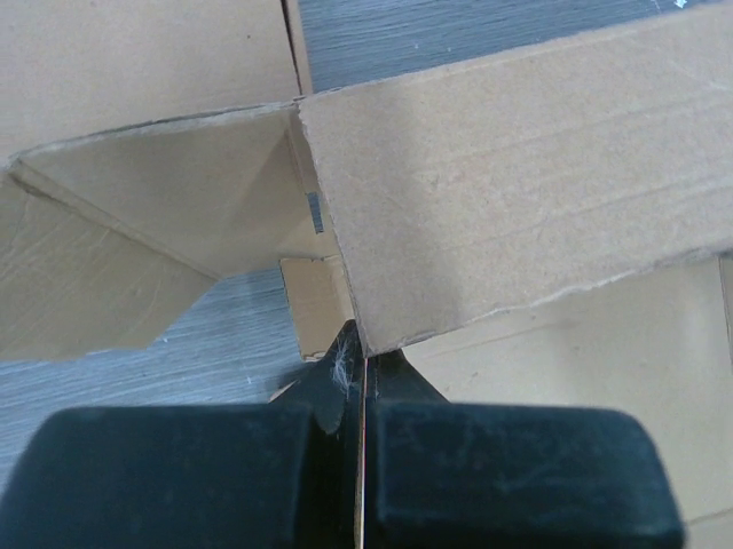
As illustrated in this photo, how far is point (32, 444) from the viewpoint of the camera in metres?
0.034

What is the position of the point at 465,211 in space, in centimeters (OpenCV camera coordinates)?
(2.1, -1.4, 9.7)

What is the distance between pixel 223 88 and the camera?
0.673 ft

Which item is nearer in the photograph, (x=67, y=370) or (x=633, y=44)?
(x=633, y=44)

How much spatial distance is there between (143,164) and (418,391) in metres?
0.084

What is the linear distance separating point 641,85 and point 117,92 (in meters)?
0.206

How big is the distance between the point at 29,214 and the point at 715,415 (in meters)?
0.393

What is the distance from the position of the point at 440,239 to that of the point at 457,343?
20.2 centimetres

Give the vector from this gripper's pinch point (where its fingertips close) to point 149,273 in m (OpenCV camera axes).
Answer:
(-0.083, -0.018, 0.025)

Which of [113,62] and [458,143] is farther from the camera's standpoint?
[113,62]

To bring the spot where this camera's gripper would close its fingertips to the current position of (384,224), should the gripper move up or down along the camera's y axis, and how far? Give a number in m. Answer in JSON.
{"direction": "up", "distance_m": 0.028}

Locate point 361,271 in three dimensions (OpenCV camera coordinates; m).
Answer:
(-0.001, -0.001, 0.094)

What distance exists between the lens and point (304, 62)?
209mm

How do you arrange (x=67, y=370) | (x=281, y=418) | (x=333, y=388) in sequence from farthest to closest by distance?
(x=67, y=370) → (x=333, y=388) → (x=281, y=418)

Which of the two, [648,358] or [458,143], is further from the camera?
[648,358]

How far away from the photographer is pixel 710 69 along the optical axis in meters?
0.104

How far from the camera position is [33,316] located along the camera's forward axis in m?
0.132

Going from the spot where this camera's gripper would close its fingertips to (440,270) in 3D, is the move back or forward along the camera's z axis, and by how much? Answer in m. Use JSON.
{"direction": "back", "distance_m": 0.055}

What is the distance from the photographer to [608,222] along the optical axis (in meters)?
0.098

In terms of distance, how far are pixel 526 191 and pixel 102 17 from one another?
208 millimetres

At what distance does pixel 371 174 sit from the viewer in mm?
97

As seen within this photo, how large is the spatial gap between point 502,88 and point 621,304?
0.250 meters

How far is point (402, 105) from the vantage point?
101 mm

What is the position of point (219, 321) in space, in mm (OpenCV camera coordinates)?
(-90, 28, 272)

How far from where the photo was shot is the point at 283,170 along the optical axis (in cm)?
12.9

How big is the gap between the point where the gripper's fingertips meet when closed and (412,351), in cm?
14.0

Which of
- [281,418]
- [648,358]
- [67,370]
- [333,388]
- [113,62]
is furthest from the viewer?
[648,358]
